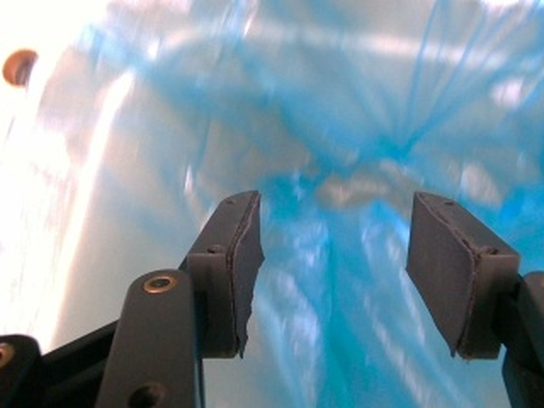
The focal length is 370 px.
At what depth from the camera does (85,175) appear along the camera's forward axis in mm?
414

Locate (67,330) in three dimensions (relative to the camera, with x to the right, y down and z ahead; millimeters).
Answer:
(-207, 129, 391)

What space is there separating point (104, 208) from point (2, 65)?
0.22 meters

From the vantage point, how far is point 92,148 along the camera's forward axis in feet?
1.37

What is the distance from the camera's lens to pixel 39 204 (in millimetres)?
417

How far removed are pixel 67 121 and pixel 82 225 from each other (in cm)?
11.9

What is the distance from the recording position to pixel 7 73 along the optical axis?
0.45m

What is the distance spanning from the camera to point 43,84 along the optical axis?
1.440 ft

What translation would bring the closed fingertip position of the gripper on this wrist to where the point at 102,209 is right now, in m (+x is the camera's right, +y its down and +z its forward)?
(-0.198, 0.000, 0.293)

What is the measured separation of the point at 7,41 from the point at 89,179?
201 mm

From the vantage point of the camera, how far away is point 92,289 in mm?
394

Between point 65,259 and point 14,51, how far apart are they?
9.96 inches

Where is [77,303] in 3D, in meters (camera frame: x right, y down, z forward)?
(-0.198, 0.102, 0.394)

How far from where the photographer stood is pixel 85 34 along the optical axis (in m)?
0.44

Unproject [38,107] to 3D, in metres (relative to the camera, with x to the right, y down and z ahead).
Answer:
(-0.261, -0.108, 0.435)

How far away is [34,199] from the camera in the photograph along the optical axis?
419 millimetres

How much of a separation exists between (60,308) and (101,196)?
0.12 meters

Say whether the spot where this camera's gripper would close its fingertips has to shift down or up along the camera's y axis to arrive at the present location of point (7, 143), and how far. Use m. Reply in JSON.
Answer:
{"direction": "up", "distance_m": 0.074}

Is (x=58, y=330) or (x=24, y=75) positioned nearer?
(x=58, y=330)

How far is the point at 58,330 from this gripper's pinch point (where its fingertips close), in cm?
38.7

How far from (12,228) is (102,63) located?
0.20 meters

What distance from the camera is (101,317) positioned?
0.39 m
